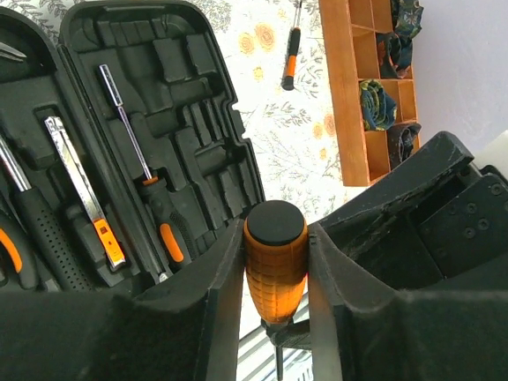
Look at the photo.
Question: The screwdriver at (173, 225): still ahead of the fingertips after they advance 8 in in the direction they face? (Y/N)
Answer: N

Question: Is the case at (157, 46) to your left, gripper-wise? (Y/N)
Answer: Y

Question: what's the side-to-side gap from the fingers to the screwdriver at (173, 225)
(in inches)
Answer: left by 3.8

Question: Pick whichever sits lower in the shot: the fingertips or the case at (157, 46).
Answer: the fingertips

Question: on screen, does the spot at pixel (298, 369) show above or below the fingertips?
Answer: below

